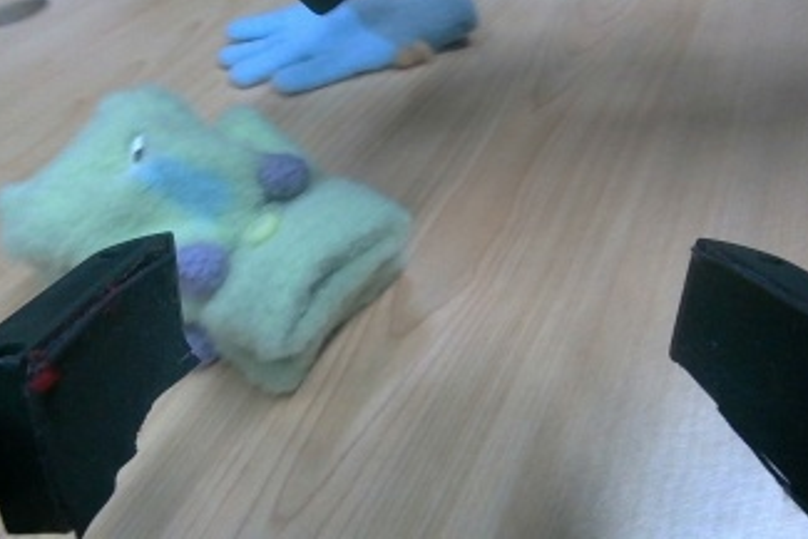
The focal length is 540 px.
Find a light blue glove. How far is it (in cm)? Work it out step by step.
Location: (302, 48)
Opposite edges: (223, 66), (473, 7)
Size in the image = sqrt((473 - 223)^2 + (66 - 7)^2) = 257 px
Physical size: about 13.3 cm
Depth = focal length * physical size / size in the image = 540 * 13.3 / 257 = 27.9 cm
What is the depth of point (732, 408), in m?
0.08
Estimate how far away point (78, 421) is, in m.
0.07
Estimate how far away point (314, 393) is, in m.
0.15
